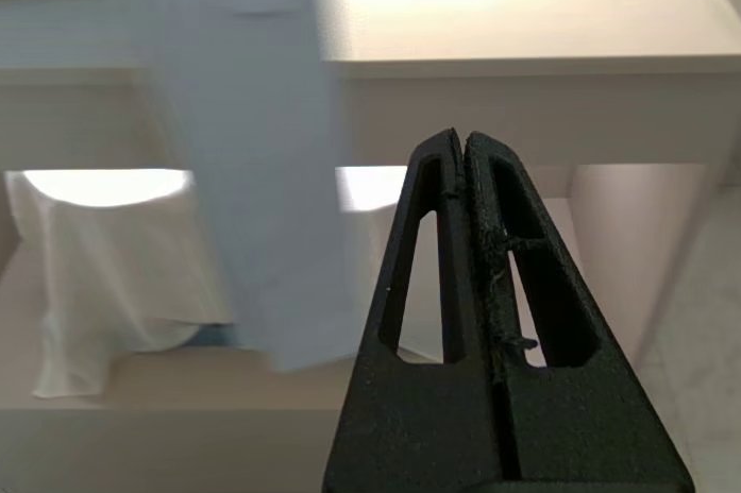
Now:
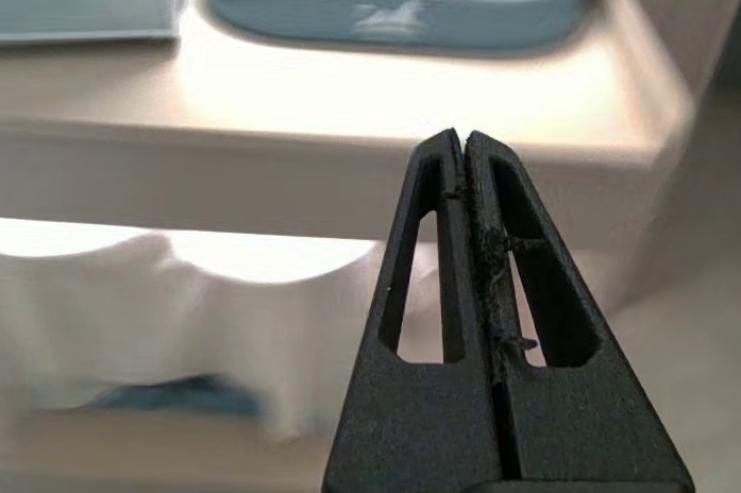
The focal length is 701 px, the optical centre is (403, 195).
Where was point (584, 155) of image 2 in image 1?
[675, 63]
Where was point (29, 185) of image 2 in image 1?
[119, 133]
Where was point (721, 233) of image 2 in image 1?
out of view
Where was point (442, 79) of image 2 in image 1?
out of view
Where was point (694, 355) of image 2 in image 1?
out of view
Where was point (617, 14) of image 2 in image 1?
out of view
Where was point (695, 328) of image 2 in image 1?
out of view
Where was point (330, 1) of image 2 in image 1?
out of view
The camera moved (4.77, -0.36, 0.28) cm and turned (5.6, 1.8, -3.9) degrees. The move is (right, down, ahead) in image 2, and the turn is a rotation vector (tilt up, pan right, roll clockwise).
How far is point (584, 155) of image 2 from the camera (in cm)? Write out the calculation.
In image 1: (675, 63)
Lens distortion: small
With the camera's turn undone = (675, 63) rotated by (-5.6, -1.8, 3.9) degrees = (653, 151)
Shift in x = 653 − 584 = 69 px
Pixels from centre = 653 − 403 = 250 px
Depth = (focal length × move right − pixels from centre × move ahead) / shift = (701 × 4.77 − 250 × 0.28) / 69 = (3343.77 − 70) / 69 = 3273.77 / 69 = 47.4 cm
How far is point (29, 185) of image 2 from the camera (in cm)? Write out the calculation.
In image 1: (119, 133)
Lens distortion: small
With the camera's turn undone = (119, 133) rotated by (-5.6, -1.8, 3.9) degrees = (97, 181)
Shift in x = 97 − 29 = 68 px
Pixels from centre = 97 − 403 = -306 px
Depth = (focal length × move right − pixels from centre × move ahead) / shift = (701 × 4.77 − (-306) × 0.28) / 68 = (3343.77 − (-85.68)) / 68 = 3429.45 / 68 = 50.4 cm
